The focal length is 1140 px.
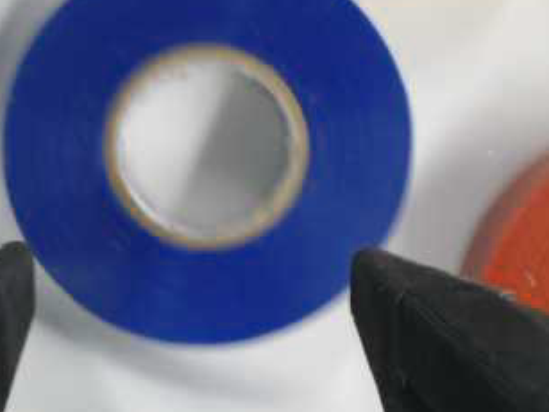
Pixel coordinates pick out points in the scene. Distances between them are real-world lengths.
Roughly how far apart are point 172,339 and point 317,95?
0.05 meters

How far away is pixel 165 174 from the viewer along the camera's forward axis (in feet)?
0.72

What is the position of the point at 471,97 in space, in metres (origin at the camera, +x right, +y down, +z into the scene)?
(0.038, -0.021, 0.224)

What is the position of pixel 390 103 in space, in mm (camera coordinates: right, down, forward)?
(21, -19, 211)

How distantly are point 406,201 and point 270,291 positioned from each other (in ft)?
0.11

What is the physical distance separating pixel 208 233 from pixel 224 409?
3.6cm

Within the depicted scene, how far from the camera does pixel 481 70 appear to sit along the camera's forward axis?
224mm

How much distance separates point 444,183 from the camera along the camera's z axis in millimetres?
225

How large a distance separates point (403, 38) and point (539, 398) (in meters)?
0.13

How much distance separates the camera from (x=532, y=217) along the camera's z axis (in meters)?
0.21

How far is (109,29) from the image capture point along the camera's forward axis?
20.8cm

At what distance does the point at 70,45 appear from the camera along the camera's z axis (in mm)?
207

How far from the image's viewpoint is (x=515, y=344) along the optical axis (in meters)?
0.12

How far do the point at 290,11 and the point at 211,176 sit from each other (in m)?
0.04

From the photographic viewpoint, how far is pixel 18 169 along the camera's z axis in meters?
0.21

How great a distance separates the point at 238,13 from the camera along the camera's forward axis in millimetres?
209

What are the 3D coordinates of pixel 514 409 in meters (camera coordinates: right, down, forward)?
(0.021, 0.018, 0.103)
